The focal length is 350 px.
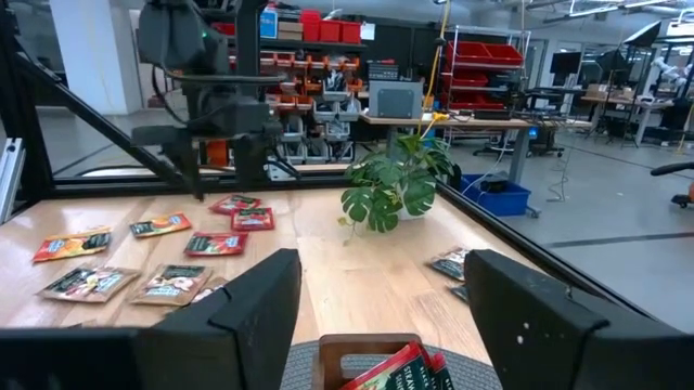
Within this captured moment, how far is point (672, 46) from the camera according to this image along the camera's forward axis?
4.313 m

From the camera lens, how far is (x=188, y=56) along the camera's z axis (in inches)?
13.59

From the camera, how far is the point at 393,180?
0.514m

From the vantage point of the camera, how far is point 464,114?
105.99 inches

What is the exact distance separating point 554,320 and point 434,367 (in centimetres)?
17.2

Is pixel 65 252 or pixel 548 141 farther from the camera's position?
pixel 548 141

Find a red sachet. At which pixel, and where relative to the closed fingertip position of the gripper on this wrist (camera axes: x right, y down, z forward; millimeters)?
[396, 367], offset (19, 90, 112)

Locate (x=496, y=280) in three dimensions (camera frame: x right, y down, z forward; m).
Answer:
(0.036, 0.020, 0.085)

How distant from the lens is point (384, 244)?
501mm

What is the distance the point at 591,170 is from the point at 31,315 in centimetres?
492.7

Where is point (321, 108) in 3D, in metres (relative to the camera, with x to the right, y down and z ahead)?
(-0.175, -0.560, 2.240)

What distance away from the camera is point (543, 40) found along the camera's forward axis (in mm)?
4709

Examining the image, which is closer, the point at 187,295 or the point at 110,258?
the point at 187,295

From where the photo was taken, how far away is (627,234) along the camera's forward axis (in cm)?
252.5

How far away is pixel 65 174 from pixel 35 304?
0.419 metres

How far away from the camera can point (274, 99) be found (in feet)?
7.293

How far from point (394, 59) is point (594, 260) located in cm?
285.5

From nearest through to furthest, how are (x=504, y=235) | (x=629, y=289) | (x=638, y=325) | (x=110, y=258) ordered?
1. (x=638, y=325)
2. (x=110, y=258)
3. (x=504, y=235)
4. (x=629, y=289)
